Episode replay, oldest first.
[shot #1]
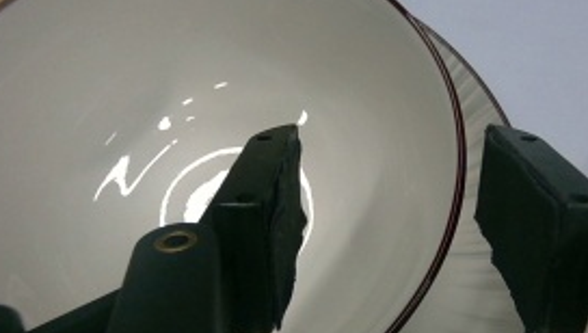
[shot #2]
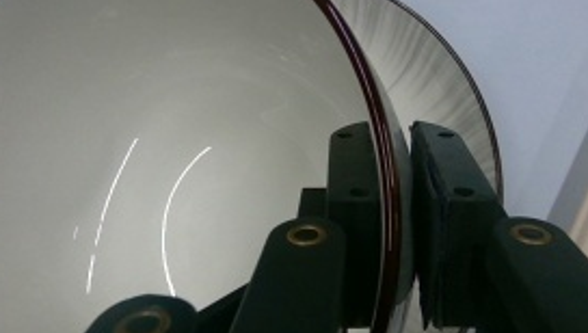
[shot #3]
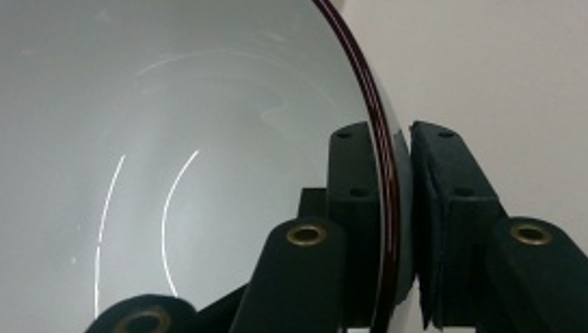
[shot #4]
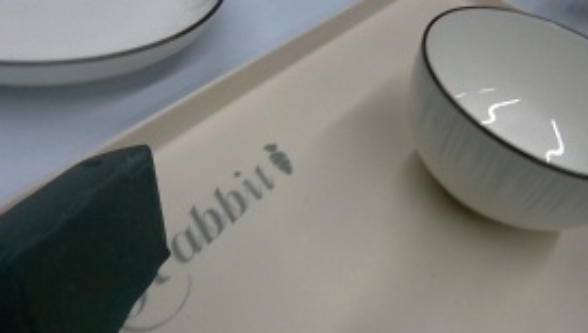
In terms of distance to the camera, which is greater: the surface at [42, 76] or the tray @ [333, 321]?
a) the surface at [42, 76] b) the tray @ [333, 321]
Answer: a
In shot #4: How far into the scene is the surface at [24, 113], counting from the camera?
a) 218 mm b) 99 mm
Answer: a
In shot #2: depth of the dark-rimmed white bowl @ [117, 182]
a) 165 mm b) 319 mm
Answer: a
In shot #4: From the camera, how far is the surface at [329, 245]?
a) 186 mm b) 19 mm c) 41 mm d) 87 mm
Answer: a
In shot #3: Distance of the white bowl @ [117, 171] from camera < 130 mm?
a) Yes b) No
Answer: b
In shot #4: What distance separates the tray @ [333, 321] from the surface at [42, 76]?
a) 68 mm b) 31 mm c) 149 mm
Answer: c
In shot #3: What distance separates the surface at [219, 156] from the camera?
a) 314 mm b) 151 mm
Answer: b
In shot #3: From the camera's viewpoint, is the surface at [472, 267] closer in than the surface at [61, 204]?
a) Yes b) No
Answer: a
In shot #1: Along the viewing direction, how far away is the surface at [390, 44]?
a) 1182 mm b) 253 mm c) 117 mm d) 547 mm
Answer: c
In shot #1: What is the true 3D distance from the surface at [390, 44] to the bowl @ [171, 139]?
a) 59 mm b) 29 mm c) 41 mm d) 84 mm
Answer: d
